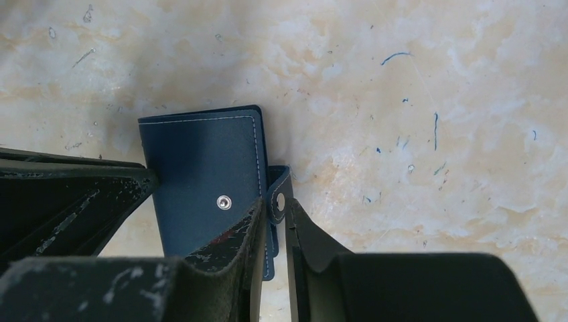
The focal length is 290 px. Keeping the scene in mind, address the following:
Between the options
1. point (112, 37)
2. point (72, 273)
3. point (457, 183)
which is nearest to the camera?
point (72, 273)

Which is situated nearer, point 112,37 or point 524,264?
point 112,37

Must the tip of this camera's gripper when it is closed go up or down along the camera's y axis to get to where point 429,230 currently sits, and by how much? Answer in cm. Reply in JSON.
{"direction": "down", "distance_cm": 2.7}

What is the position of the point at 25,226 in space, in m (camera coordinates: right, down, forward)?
(-0.102, 0.025, 0.112)

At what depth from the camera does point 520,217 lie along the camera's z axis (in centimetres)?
20.1

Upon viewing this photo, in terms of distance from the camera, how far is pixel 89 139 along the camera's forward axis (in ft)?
0.614

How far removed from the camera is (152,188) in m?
0.164

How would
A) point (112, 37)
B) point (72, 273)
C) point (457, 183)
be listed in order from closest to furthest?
point (72, 273)
point (112, 37)
point (457, 183)

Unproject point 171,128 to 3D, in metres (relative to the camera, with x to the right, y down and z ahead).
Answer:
(-0.064, -0.019, 0.164)

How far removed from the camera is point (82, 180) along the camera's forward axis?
0.422 ft

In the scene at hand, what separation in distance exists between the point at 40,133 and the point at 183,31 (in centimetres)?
11.5

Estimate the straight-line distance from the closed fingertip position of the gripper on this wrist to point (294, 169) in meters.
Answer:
0.048

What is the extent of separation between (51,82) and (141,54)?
2.40 inches

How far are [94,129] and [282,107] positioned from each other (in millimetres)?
123

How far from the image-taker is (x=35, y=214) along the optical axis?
0.376ft

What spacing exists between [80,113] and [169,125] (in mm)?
70

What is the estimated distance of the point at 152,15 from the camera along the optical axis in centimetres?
17.2

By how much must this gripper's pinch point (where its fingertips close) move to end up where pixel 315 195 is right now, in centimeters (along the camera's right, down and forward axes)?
(2.5, 0.2, 4.8)

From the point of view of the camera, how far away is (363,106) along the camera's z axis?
18.5cm

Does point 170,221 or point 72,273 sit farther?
point 170,221

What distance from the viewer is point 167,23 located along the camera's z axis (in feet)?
0.568

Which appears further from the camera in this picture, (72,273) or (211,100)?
(211,100)

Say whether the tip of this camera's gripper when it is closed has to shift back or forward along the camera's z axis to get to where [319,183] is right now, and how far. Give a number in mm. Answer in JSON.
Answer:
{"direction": "forward", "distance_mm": 46}

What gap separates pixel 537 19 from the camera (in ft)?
0.573

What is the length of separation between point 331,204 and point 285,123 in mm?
63

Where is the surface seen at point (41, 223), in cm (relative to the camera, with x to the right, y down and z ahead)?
(-10.0, 2.5, 11.7)

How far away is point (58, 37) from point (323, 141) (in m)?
0.175
